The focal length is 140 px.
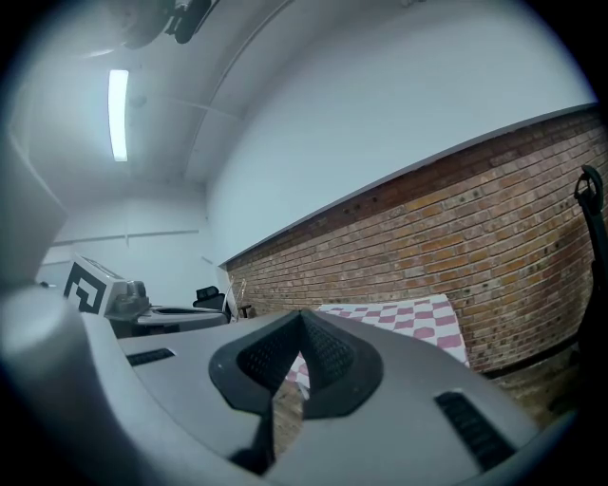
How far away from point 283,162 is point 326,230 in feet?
2.04

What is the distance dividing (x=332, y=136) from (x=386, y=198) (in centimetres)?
49.2

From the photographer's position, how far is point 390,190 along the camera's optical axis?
27.99 inches

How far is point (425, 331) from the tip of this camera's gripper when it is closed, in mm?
610

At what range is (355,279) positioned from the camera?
2.944 feet

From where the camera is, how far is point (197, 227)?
7.464ft

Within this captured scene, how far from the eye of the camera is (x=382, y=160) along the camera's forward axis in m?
0.60

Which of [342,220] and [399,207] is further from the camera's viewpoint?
[342,220]

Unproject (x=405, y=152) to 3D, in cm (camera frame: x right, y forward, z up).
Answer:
(47.1, 52.8, 42.1)

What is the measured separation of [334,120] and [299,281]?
1.23m

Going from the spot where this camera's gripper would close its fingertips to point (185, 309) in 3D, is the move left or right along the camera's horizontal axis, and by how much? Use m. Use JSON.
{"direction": "left", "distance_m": 0.154}

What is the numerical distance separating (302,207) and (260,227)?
0.52 meters

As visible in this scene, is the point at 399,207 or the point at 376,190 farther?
the point at 376,190

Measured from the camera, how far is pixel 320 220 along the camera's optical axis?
1032mm

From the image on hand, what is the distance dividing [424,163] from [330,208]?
2.028 ft

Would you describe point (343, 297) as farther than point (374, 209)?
Yes

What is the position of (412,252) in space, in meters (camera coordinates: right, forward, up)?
(0.583, 0.668, -0.059)

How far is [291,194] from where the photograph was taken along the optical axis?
3.310ft

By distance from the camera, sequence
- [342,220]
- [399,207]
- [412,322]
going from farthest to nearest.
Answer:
[342,220]
[399,207]
[412,322]

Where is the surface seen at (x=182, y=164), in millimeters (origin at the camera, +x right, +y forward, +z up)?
(-2088, 1851, 1329)

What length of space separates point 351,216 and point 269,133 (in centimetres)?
106.7

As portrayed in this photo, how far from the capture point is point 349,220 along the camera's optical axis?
0.89 m

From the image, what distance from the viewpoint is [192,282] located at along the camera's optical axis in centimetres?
201.3

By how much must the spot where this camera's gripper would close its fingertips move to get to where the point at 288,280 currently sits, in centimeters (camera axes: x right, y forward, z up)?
(-14.6, 121.3, -31.0)

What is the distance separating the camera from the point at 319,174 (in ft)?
2.76

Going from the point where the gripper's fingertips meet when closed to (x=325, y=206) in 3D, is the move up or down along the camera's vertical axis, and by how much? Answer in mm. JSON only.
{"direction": "up", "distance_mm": 269}

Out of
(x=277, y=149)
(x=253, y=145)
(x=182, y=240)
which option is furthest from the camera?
(x=182, y=240)
